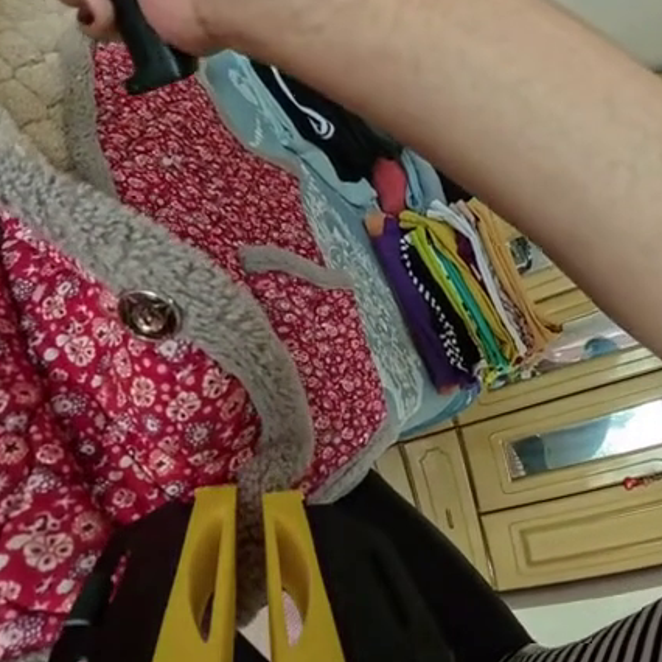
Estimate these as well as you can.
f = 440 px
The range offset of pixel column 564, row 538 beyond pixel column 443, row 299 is 0.660 meters.
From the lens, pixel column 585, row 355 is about 1.847 meters away.
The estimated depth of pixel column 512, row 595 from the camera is 1.780 meters.
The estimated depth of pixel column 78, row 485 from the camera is 0.186 meters.
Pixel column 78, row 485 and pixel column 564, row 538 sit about 2.115 meters from each other.
